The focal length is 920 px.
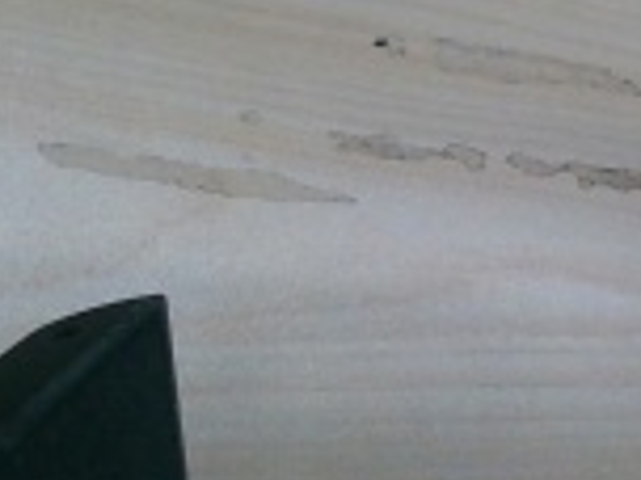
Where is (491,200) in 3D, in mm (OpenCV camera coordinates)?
(31, -7, 165)

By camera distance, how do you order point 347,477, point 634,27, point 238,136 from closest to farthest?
point 347,477, point 238,136, point 634,27

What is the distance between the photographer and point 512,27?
0.19 metres

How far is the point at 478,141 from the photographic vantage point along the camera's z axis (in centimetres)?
17.2

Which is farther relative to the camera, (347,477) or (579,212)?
(579,212)

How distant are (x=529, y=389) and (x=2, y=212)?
0.279ft

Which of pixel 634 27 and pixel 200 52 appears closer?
pixel 200 52

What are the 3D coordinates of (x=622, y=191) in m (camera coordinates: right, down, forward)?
(0.059, -0.010, 0.172)

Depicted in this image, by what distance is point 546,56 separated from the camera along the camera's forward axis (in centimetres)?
18.6

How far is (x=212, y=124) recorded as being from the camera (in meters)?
0.16

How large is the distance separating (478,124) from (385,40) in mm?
25

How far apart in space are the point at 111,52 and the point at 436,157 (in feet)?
0.19

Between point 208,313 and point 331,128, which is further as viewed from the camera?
point 331,128

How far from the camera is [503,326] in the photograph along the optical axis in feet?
0.50

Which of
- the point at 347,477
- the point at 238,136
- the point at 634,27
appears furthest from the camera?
the point at 634,27

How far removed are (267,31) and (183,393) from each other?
0.235ft

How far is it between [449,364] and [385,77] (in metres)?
0.06

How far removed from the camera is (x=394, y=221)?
159mm

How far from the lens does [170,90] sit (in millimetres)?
164

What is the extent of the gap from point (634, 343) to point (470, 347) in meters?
0.03

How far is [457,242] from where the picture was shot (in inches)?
6.28

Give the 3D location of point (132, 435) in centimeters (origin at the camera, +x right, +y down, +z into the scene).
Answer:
(-1.6, 1.7, 8.4)

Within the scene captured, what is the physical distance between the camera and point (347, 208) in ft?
0.52
